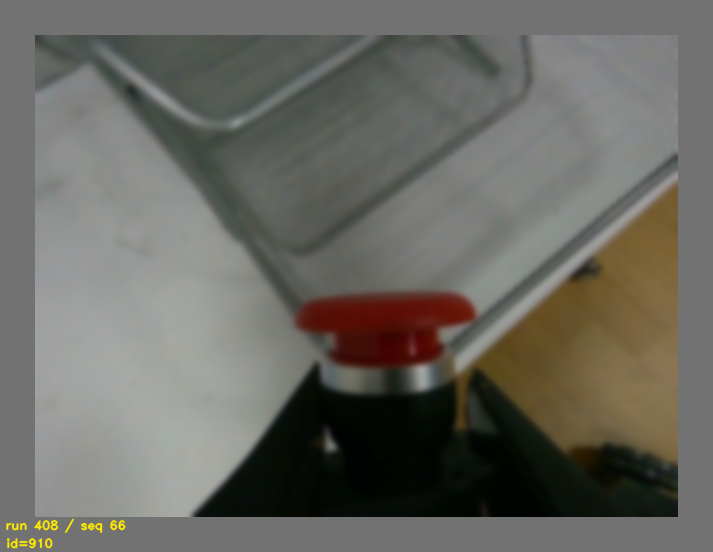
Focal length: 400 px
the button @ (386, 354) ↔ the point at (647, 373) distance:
44.2 in
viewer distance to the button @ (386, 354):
3.1 in
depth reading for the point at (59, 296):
12.0 in
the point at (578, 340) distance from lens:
38.8 in
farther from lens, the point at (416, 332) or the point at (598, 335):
the point at (598, 335)
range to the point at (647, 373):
37.1 in
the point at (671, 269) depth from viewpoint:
40.3 in
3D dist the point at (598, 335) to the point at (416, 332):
42.8 in
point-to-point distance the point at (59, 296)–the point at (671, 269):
49.9 in
